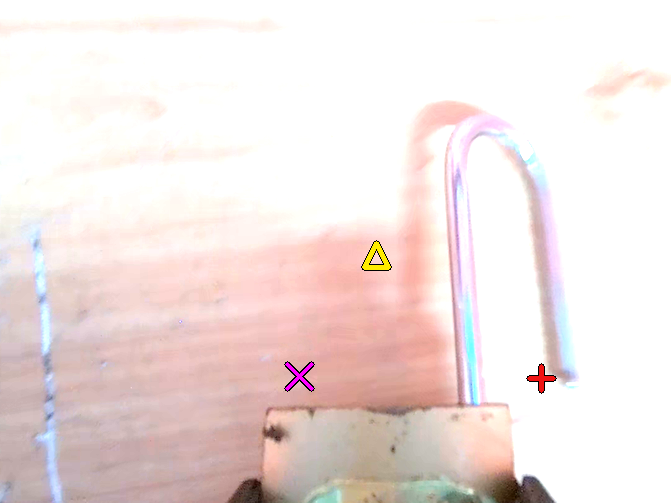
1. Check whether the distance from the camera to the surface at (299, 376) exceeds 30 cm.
No
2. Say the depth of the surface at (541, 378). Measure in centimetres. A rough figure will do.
12 cm
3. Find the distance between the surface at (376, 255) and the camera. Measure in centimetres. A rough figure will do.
13 cm
